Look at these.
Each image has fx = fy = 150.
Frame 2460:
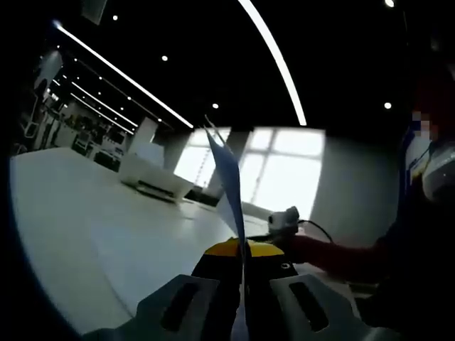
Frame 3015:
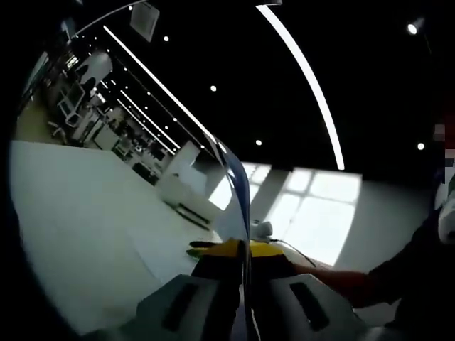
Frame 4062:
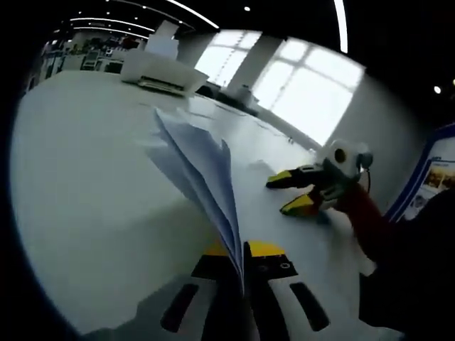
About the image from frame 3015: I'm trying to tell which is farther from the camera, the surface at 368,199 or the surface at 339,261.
the surface at 368,199
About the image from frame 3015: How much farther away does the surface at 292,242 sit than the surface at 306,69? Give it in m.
1.13 m
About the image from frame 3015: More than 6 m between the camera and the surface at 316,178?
no
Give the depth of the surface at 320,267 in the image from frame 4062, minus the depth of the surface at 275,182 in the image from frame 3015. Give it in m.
-3.50 m
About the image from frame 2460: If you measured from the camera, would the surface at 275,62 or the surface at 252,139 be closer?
the surface at 275,62
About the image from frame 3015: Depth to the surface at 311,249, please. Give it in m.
2.12 m
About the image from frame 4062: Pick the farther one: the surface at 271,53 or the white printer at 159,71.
the surface at 271,53
